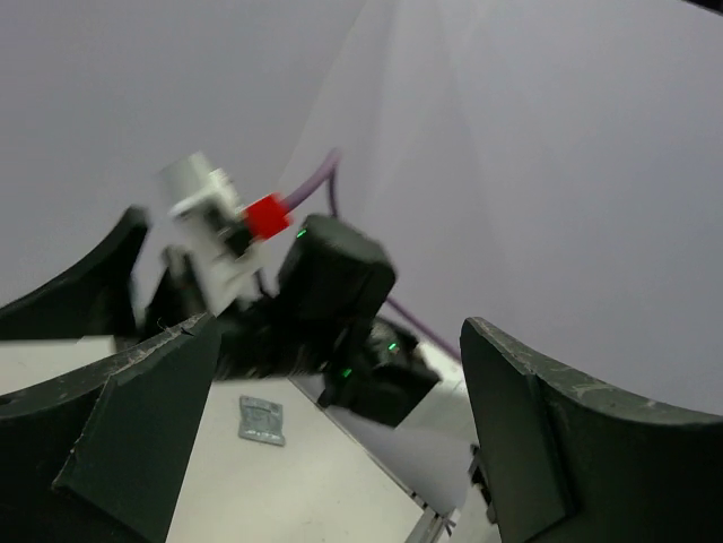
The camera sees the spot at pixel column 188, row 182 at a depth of 0.21 m.
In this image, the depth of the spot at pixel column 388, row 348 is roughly 0.33 m.
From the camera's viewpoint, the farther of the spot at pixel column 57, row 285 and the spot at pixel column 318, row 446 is the spot at pixel column 318, row 446.
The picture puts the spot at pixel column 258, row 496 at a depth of 0.72 m.
